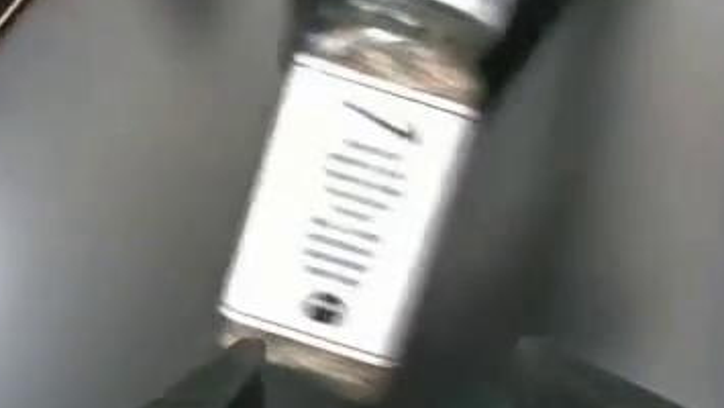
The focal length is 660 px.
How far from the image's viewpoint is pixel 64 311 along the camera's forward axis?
30.0cm

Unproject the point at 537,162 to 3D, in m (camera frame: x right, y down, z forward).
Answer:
(0.079, -0.018, 0.304)

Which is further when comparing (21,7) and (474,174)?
(21,7)

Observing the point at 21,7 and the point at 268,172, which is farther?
the point at 21,7

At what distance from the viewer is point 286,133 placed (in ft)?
0.487

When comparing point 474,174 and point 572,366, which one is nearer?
point 572,366

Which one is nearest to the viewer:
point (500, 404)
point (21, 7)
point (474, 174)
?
point (500, 404)

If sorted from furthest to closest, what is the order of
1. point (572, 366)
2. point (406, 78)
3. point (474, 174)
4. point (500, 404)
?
point (474, 174) > point (500, 404) > point (406, 78) > point (572, 366)

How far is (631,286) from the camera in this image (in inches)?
10.38

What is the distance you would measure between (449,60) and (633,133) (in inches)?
7.35

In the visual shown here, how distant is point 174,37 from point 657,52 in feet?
0.870

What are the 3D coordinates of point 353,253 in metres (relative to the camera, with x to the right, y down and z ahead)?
(-0.002, 0.011, 0.149)

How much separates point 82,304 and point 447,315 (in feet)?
0.552

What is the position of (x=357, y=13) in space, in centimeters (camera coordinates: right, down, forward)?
(-0.1, -4.1, 14.7)

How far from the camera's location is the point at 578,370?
0.297 feet

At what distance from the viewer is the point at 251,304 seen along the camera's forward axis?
0.149m

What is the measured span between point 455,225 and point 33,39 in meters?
0.306

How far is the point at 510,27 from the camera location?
15.9cm

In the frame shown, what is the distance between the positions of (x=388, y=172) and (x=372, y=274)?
0.023 m

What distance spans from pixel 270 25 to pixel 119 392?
0.732 ft

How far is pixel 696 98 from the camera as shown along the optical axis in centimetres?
31.0

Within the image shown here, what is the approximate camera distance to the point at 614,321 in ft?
0.841

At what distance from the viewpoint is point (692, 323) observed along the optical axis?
9.89 inches
